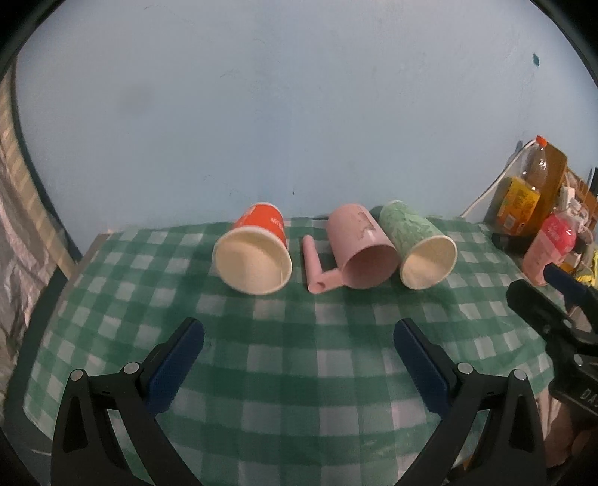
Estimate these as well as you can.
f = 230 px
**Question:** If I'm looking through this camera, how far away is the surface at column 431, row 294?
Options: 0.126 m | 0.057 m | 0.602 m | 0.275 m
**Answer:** 0.275 m

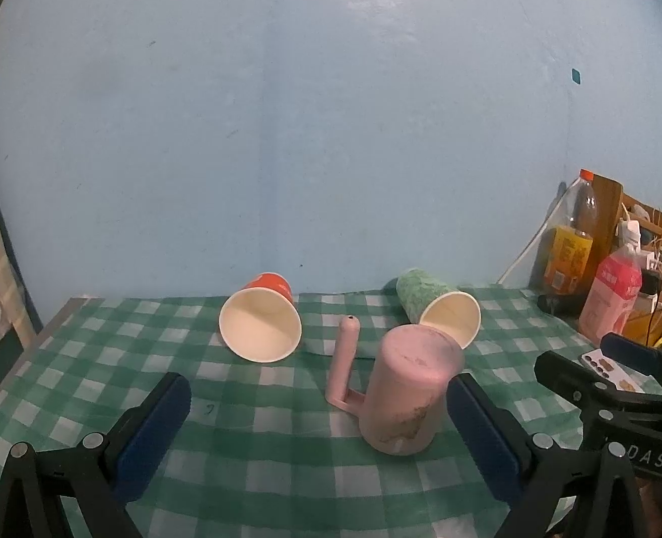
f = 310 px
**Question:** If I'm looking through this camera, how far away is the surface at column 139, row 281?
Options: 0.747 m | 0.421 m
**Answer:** 0.421 m

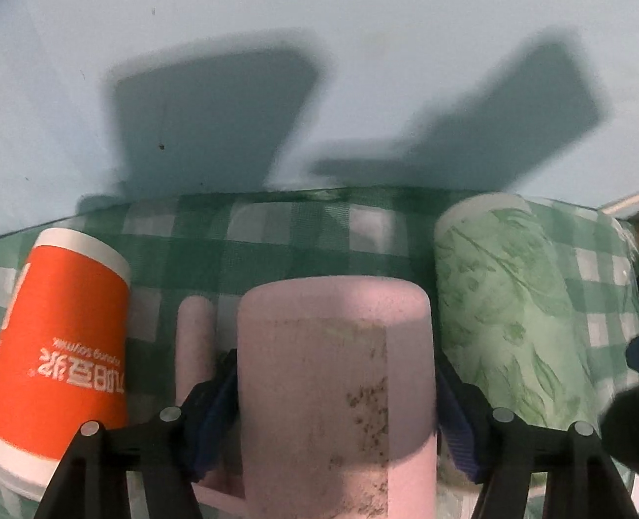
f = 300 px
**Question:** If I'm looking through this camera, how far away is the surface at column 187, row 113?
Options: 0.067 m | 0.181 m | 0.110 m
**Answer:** 0.110 m

